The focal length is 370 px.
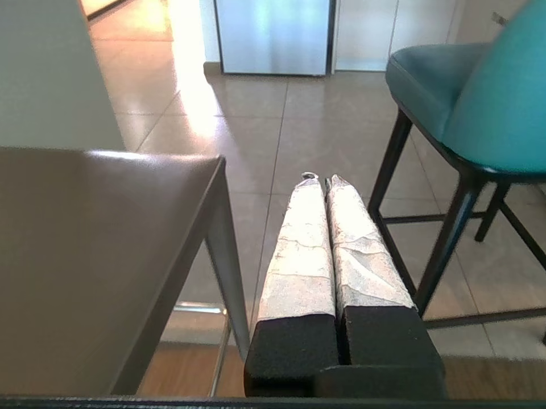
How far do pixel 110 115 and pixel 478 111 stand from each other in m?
1.096

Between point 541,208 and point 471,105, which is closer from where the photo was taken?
point 471,105

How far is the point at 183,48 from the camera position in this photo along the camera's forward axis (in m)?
2.655

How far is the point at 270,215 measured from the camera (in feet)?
4.256

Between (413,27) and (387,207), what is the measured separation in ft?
4.354

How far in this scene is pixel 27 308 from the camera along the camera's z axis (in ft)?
1.113

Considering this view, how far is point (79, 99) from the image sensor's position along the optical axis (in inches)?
41.48

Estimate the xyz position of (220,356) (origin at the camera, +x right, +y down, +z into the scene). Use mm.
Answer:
(-121, 352, 852)

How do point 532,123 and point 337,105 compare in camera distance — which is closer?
point 532,123

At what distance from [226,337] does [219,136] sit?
1.094m

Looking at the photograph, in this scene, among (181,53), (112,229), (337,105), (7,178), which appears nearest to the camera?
(112,229)

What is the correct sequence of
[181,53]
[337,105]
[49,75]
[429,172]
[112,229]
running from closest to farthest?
[112,229] → [49,75] → [429,172] → [337,105] → [181,53]

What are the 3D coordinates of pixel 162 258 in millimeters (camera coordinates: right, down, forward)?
(-113, 55, 383)

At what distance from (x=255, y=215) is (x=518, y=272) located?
0.850 m

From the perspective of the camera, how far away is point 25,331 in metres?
0.321

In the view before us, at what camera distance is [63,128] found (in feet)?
3.266

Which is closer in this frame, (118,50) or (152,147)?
(152,147)

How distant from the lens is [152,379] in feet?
2.850

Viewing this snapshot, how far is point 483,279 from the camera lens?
1.048 metres

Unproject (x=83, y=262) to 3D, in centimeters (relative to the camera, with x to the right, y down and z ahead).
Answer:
(-19.1, 5.9, 38.0)

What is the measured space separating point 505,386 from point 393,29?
6.312 ft

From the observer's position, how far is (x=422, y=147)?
1.623 m

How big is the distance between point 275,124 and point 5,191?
1.413 m
